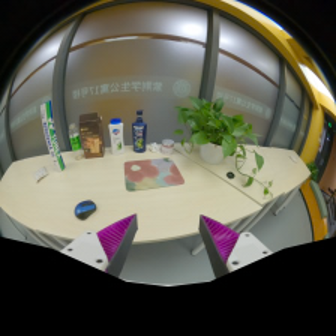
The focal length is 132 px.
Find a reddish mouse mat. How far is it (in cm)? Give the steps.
Location: (153, 174)
Opposite edges: (124, 176), (178, 171)
Apparent span = sqrt((178 - 124)**2 + (176 - 171)**2) = 54 px
Actual span ~ 25.4 cm
Distance from the camera = focal length * actual span / apparent span = 132 * 25.4 / 54 = 62.1 cm
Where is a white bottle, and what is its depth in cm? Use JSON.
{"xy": [116, 135], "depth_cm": 63.6}
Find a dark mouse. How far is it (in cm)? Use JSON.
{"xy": [86, 209], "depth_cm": 36.9}
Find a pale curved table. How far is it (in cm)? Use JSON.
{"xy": [158, 210], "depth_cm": 44.9}
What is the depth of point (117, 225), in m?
0.121
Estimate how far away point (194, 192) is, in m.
0.537
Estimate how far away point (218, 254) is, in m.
0.078
